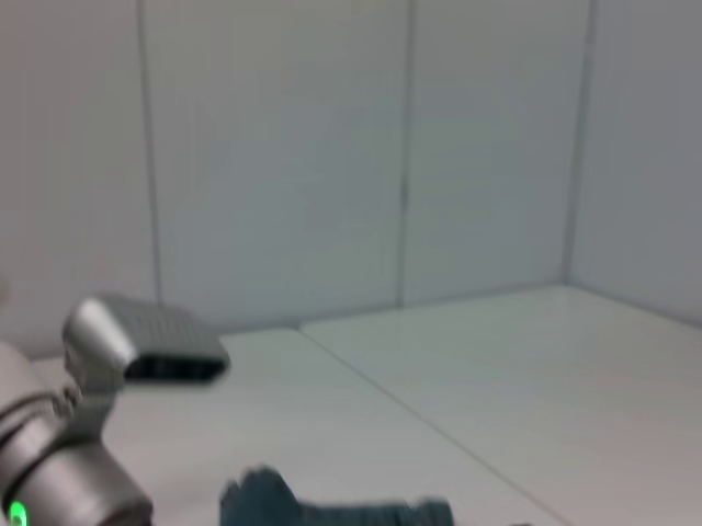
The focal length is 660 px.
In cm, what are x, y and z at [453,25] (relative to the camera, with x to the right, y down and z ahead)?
(14.3, -35.9, 100.1)

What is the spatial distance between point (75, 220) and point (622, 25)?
89.1 cm

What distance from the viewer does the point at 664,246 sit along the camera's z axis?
1078mm

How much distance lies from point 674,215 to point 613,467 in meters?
0.547

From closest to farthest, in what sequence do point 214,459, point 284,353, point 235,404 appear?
point 214,459 → point 235,404 → point 284,353

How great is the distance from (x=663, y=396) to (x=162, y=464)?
58.2 cm

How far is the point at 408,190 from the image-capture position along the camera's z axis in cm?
104.2

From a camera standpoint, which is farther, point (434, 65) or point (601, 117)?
point (601, 117)

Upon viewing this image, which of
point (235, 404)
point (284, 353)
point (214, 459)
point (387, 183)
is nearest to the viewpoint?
point (214, 459)

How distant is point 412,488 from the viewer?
60.9 cm

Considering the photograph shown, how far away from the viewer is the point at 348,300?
1048mm

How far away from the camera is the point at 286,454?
25.92 inches

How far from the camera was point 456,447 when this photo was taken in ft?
2.235

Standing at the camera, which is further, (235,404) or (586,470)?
(235,404)

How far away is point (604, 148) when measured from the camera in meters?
1.149

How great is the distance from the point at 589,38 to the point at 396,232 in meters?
0.469

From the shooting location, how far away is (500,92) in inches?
42.21

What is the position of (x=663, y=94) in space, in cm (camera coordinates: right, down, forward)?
(47.7, -26.8, 105.0)

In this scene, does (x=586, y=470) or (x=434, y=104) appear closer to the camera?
(x=586, y=470)

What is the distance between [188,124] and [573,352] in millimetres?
609

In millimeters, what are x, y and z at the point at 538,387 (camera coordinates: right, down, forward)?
(223, 151, 828)

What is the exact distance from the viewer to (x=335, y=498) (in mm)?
589

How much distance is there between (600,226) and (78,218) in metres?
0.845
